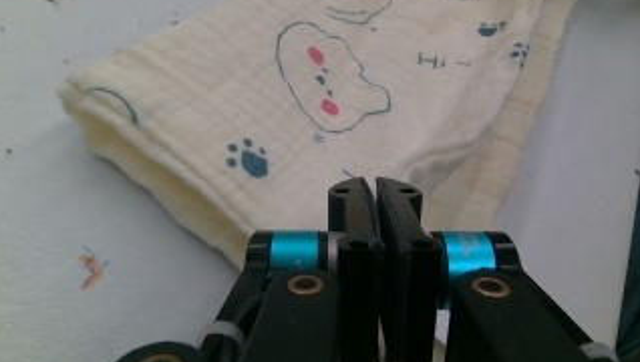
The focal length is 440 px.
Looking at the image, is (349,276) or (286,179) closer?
(349,276)

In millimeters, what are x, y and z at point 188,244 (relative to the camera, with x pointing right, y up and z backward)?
(-41, -20, -137)

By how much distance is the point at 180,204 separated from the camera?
140 millimetres

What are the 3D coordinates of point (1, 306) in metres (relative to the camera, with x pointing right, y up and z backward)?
(-0.085, -0.034, -0.117)

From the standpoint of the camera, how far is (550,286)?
15.3 centimetres

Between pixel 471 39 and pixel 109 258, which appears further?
pixel 471 39

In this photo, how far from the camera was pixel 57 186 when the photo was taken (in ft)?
0.465

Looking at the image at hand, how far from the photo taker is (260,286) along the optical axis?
0.079m

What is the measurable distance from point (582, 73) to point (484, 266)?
21.7cm

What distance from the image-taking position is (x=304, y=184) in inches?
6.10

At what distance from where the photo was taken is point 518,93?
22.0 centimetres

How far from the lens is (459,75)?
0.214 meters

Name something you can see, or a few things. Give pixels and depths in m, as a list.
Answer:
- cloth (325, 83): 0.191 m

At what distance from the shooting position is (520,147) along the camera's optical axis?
0.195 meters

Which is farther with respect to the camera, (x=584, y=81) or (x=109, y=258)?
(x=584, y=81)

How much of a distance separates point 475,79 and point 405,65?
0.035 m

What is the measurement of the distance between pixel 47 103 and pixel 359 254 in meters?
0.142
